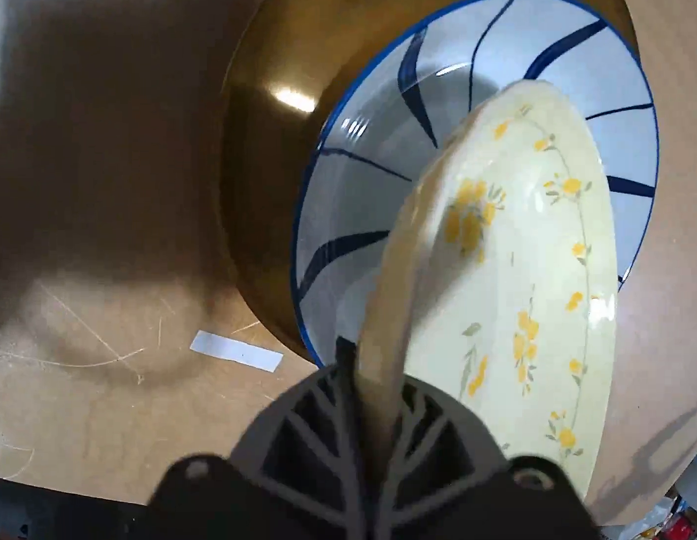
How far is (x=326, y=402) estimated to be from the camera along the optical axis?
4.03 inches

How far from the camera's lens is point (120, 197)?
0.583 ft

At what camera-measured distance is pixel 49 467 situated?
0.21 m

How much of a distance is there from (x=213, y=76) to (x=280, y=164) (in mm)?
41

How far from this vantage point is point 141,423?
0.738 ft

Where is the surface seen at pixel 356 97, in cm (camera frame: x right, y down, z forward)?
(0.2, -6.0, 16.2)

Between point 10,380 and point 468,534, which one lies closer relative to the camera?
point 468,534

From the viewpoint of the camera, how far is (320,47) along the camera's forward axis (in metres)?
0.17

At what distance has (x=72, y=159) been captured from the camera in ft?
0.54

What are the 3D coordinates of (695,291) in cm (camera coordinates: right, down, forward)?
(30.6, 2.2, 38.7)

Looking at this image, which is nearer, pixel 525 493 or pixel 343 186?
pixel 525 493

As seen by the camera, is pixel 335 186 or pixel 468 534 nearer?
pixel 468 534

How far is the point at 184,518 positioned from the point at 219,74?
0.15m

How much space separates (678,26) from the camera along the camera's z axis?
0.25 m

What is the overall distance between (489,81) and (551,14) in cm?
4.0

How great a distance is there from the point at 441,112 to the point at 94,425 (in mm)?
210

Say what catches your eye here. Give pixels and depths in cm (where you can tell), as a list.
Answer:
- pale-yellow floral plate (529, 274)
- gold metal plate (344, 28): 17.2 cm

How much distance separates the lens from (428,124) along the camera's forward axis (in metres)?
0.20
